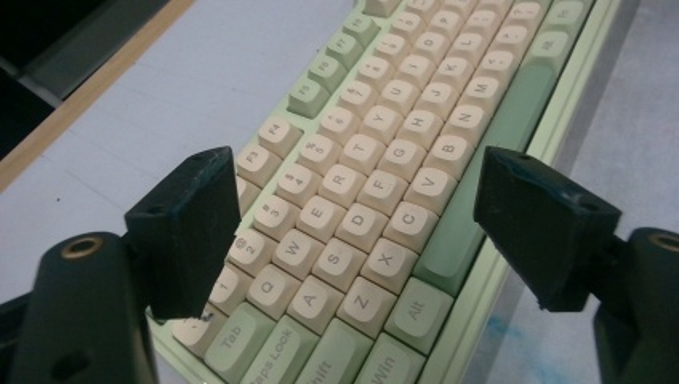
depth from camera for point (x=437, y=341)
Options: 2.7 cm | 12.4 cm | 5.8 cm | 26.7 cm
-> 12.4 cm
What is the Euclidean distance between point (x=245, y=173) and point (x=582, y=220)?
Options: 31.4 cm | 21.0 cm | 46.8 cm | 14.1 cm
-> 14.1 cm
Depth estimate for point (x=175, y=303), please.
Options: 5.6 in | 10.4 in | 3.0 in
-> 3.0 in
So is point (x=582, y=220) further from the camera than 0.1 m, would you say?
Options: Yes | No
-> No
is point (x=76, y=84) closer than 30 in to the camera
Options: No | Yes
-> No
